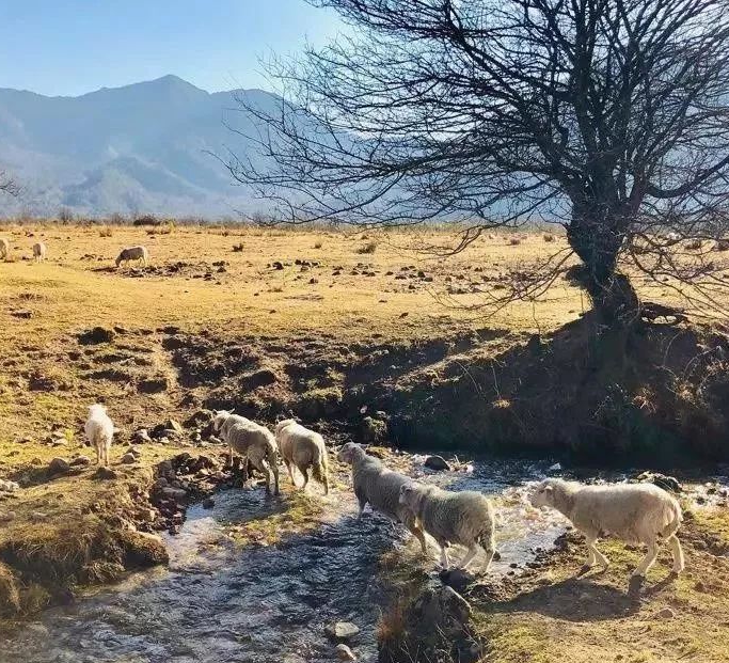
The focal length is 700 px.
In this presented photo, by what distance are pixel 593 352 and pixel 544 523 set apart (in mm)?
4630

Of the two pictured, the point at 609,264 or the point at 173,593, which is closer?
the point at 173,593

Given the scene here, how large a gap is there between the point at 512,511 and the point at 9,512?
637 centimetres

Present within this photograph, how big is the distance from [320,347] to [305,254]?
13.8 meters

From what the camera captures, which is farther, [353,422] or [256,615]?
[353,422]

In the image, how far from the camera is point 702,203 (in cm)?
615

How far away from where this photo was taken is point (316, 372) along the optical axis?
45.9 ft

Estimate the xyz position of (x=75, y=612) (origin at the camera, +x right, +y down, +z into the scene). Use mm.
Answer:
(-3010, 2921, 7293)

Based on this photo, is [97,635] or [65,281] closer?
[97,635]

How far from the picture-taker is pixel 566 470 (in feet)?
37.1

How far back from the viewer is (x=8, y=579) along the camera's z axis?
24.2 feet

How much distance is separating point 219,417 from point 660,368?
25.1ft

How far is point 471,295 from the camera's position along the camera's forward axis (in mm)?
18767

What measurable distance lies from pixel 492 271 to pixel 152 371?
12.6 meters

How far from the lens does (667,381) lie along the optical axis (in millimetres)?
12039

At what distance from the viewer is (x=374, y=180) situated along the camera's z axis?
9.08m

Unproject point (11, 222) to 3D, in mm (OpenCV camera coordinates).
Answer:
(-24545, -7568, 48466)

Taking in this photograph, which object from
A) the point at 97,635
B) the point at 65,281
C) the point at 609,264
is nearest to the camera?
the point at 97,635

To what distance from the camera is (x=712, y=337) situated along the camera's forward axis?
12726 mm

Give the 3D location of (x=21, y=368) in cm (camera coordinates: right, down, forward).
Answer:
(-659, 72, 1345)

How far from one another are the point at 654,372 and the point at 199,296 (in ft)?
39.8

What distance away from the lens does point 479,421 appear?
12.4m

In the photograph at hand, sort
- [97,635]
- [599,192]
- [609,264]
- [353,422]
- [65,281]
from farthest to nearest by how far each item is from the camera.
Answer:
[65,281], [353,422], [609,264], [599,192], [97,635]
